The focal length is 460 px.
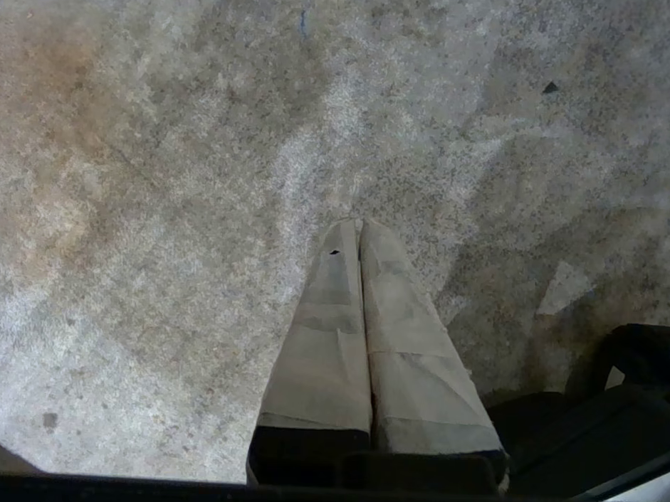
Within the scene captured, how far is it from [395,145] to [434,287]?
157 millimetres

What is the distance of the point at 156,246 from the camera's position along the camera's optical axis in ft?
1.610

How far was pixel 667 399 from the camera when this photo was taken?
1.089 feet

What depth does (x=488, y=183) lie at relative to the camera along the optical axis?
1.575 ft

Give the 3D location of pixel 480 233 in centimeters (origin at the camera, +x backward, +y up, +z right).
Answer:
(-49.2, 1.8, 15.1)

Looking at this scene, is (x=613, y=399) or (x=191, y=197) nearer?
(x=613, y=399)

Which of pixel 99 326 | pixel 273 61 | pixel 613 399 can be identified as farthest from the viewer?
pixel 99 326

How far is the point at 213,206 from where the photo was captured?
481 millimetres

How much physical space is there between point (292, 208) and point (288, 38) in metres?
0.165

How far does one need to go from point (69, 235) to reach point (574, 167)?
532mm

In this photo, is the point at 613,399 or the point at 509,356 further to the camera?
the point at 509,356

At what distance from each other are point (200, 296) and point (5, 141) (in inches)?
10.12

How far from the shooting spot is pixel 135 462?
55.4cm

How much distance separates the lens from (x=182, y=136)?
1.524ft

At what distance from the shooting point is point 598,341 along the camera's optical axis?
1.713ft

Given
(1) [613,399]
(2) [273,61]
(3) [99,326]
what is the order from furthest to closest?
(3) [99,326], (2) [273,61], (1) [613,399]

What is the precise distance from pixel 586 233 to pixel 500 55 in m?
0.203

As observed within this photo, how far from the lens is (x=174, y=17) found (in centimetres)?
43.8

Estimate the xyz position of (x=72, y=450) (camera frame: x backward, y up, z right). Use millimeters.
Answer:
(-550, -246, -324)

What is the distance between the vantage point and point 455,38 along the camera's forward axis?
448mm

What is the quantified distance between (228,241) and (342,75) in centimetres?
20.5

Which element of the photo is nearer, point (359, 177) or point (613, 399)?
point (613, 399)

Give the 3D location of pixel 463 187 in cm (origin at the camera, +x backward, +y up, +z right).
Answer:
(-48.1, 6.5, 13.0)
